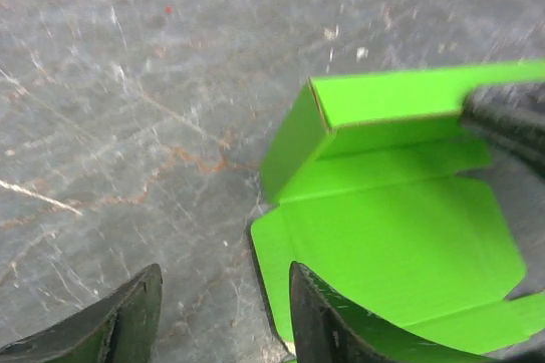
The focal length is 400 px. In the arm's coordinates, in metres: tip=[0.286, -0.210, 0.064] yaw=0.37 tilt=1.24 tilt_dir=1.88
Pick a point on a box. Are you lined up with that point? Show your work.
Box: pixel (378, 211)
Spot straight below the gripper: (208, 300)
Error right in the image ~ 0.098 m
Error up in the image ~ 0.054 m
Image right, in the arm's axes = (cos(yaw), sin(yaw)) = (cos(0.37), sin(0.37)) = (0.932, 0.362)
Image up, in the arm's axes = (-sin(yaw), cos(yaw)) = (-0.362, 0.932)
Move = error right * image right + error up * image up = 0.098 * (0.932, 0.362) + 0.054 * (-0.362, 0.932) = (0.072, 0.086) m
New position = tip + move = (0.286, -0.210) + (0.072, 0.086) = (0.358, -0.124) m
Distance to move = sqrt(0.072**2 + 0.086**2) = 0.112 m
Lined up (within 0.02 m)? 0.112 >= 0.02, so no
